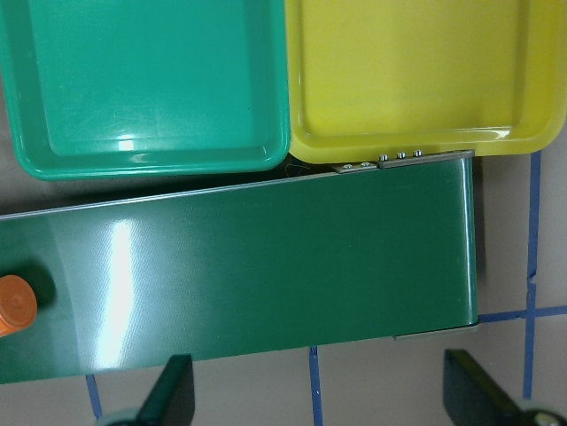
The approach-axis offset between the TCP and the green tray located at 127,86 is 241 mm.
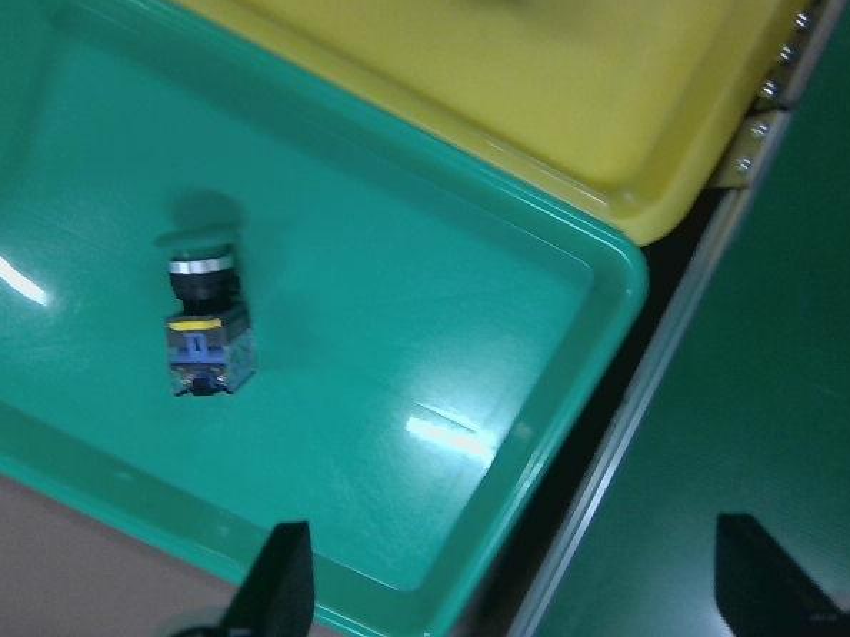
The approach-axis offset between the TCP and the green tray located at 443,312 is 185 mm.
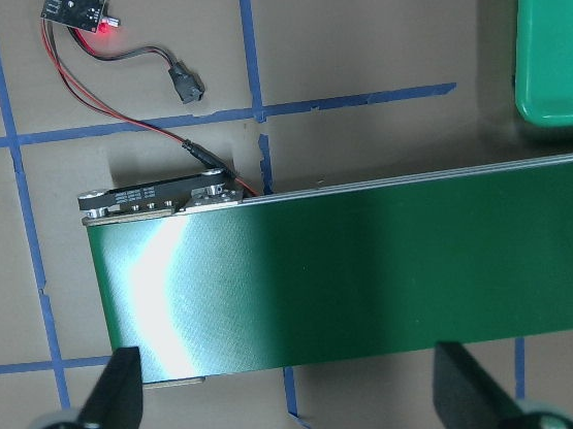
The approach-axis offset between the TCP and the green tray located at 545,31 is 298 mm.
